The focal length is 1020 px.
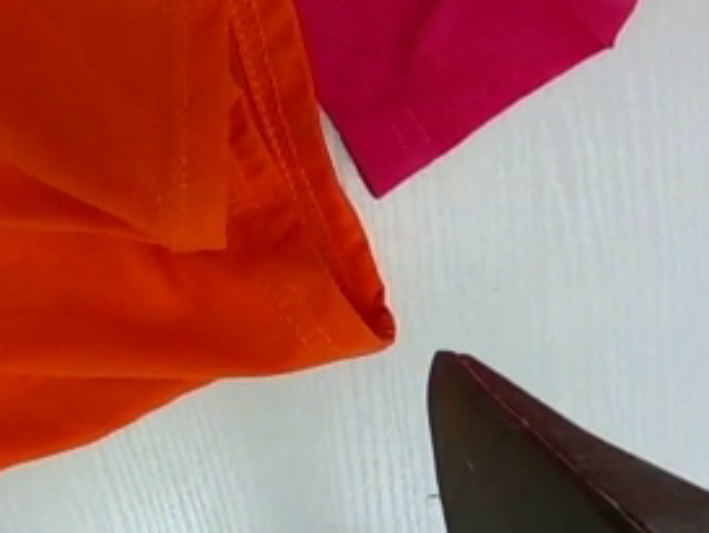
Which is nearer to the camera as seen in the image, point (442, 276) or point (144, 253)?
point (144, 253)

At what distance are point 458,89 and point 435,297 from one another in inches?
2.75

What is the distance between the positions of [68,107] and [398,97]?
9.4 centimetres

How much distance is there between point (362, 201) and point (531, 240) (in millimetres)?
58

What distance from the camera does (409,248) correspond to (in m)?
0.32

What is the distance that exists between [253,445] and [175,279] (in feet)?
0.24

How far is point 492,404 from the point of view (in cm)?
12.5

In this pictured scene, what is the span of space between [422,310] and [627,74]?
0.10 meters

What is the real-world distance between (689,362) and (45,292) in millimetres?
221

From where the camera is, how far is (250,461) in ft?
1.13

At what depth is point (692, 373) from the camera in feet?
1.22

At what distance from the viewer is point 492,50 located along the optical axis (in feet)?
0.98

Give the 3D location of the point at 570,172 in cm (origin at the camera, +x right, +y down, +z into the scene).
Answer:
(6.6, -2.9, 32.6)

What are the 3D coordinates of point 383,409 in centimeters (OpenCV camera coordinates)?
(0.9, 4.8, 34.8)

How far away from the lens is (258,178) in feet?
0.97

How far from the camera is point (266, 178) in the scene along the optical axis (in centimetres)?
29.5

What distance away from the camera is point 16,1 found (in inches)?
10.04

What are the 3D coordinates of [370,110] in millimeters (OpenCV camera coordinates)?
(4, -45, 294)

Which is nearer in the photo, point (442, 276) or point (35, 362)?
point (35, 362)

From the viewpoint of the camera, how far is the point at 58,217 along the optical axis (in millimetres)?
273
